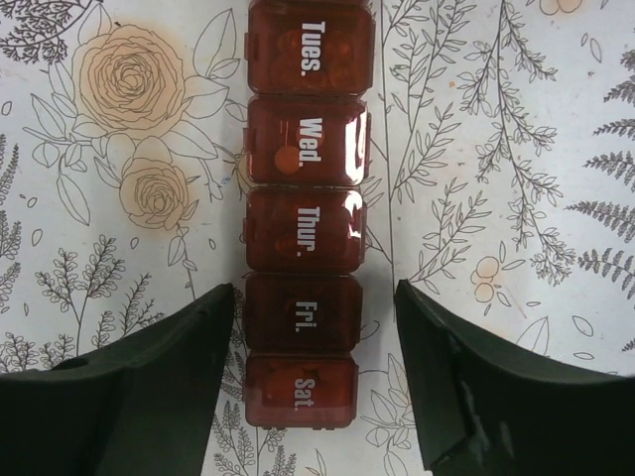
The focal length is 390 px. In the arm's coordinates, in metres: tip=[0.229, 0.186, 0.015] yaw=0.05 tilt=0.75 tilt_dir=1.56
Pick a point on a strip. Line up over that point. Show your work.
Strip: at (303, 249)
Spot straight below the gripper: (314, 292)
Offset right in the picture ~ -0.005 m
Offset up in the picture ~ 0.019 m
Picture right, in the arm's axes = (cos(yaw), sin(yaw)) = (cos(0.05), sin(0.05)) = (0.999, 0.050)
Picture up, in the arm's axes = (-sin(yaw), cos(yaw)) = (-0.050, 0.999)
Move = offset right * picture right + offset up * picture up = -0.005 * (0.999, 0.050) + 0.019 * (-0.050, 0.999) = (-0.006, 0.019) m
Target = tip + move = (0.229, 0.186) + (-0.006, 0.019) = (0.223, 0.205) m
Length of the move = sqrt((-0.006)**2 + 0.019**2) = 0.01992 m
Already lined up (within 0.02 m)? 0.01992 < 0.02, so yes
